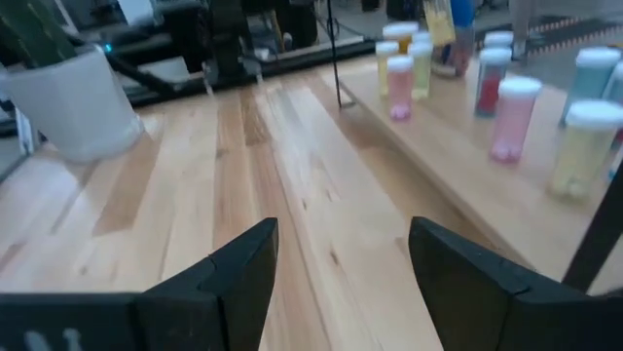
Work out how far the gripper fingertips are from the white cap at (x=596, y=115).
175 mm
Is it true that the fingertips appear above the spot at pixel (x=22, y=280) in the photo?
yes
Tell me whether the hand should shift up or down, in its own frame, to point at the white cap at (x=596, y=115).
up
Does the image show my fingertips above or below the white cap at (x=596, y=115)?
below
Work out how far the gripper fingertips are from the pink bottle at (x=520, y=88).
194 mm
